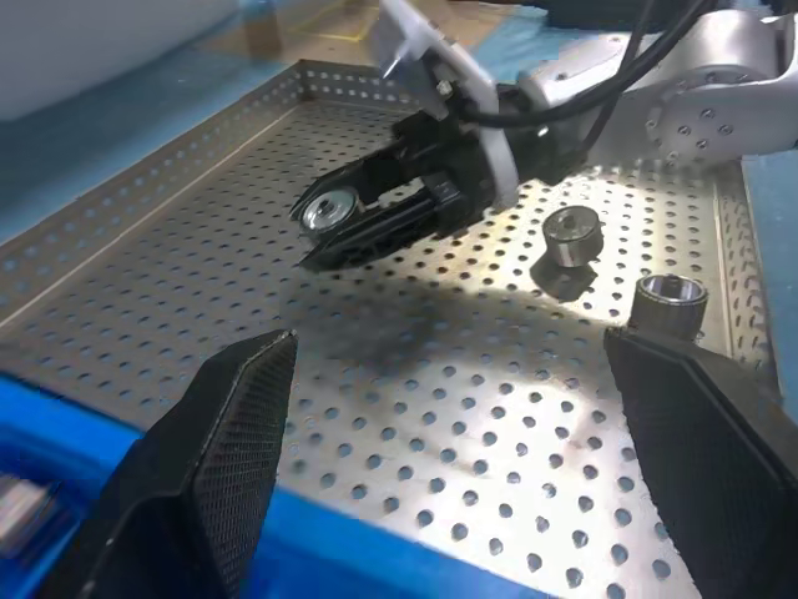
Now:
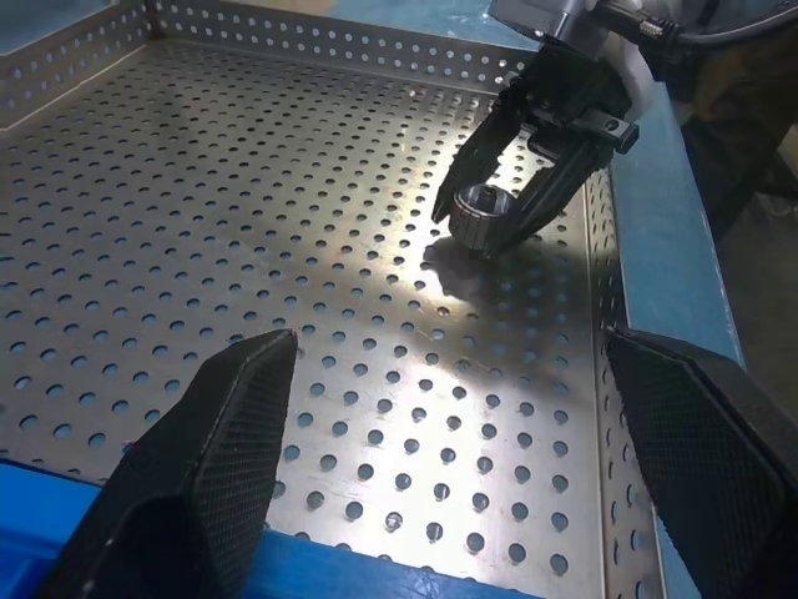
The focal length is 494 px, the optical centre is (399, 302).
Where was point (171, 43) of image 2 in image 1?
[319, 103]
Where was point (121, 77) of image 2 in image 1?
[278, 136]
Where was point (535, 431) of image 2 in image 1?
hidden
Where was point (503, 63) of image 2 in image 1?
hidden
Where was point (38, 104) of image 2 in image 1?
[215, 161]
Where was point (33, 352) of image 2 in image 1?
hidden
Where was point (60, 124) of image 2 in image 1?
[231, 178]
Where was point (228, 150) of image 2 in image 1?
hidden
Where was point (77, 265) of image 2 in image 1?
[250, 302]
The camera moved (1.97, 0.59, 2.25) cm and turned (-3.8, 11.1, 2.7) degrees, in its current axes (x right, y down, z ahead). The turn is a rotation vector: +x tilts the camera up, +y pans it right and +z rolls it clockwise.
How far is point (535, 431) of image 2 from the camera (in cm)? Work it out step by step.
In image 1: hidden, so can't triangulate
Depth by eye: about 20.1 cm
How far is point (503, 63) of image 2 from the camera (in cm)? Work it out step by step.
In image 1: hidden, so can't triangulate
Depth by eye: about 40.6 cm
